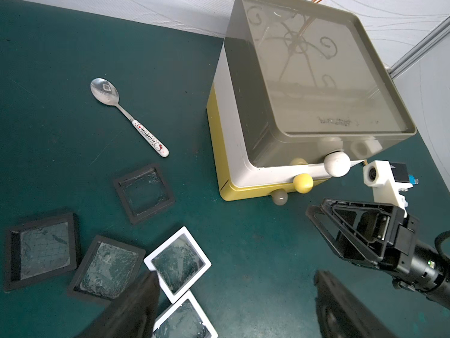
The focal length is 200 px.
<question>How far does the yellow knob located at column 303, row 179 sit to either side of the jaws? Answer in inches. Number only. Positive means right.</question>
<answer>3.7</answer>
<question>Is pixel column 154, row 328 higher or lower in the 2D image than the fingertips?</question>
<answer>Lower.</answer>
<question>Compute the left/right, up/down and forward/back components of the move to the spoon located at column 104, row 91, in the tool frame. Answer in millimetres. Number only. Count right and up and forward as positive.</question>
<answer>(-227, 42, 302)</answer>
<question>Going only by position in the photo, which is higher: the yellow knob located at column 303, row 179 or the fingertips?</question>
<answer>The yellow knob located at column 303, row 179.</answer>
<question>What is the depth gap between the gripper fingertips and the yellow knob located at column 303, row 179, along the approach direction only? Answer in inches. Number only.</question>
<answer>7.4</answer>
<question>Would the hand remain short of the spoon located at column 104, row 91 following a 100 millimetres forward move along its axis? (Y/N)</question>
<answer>Y.</answer>
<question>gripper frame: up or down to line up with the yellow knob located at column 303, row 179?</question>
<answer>down</answer>
